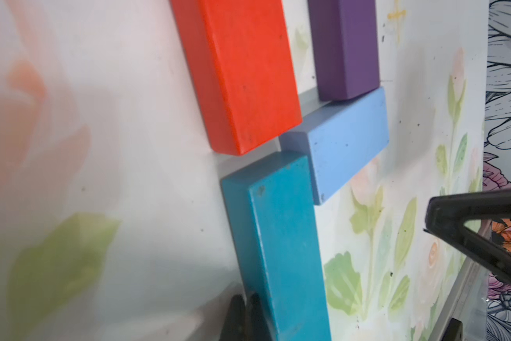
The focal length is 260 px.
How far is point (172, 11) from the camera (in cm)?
7.2
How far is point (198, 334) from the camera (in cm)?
9.0
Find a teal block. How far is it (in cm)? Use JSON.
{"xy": [267, 192], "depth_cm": 8.4}
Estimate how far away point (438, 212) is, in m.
0.135
